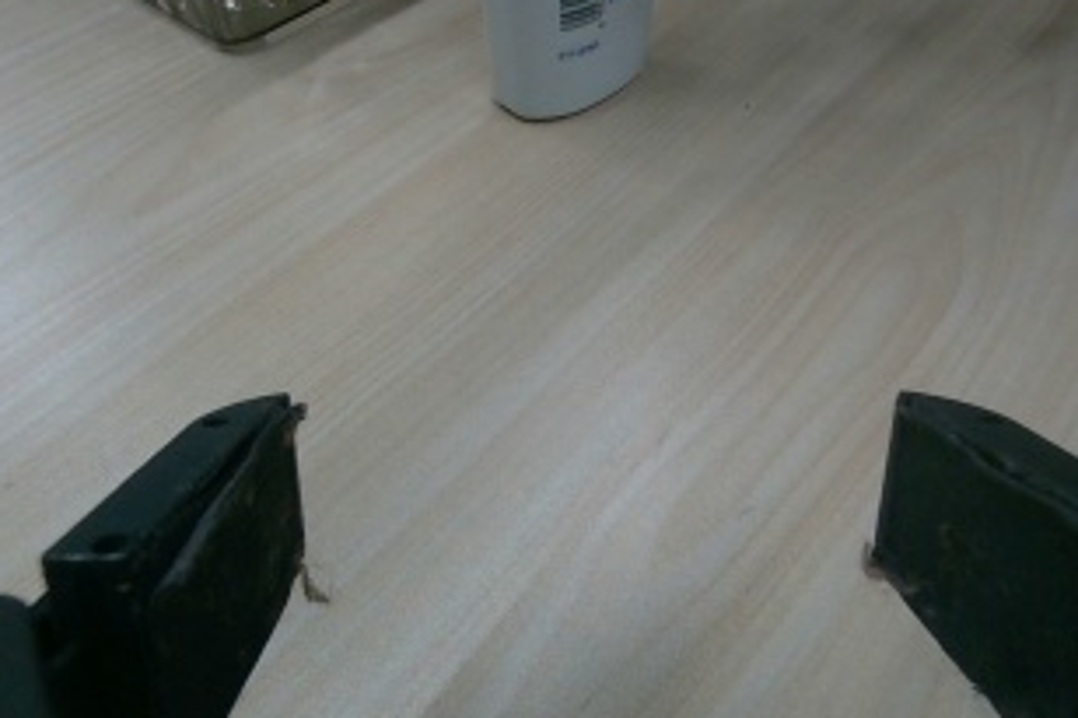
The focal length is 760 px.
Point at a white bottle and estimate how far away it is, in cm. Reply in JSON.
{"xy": [572, 5], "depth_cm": 20.6}
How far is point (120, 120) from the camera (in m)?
0.244
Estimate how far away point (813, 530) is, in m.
0.140
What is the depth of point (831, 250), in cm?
18.9
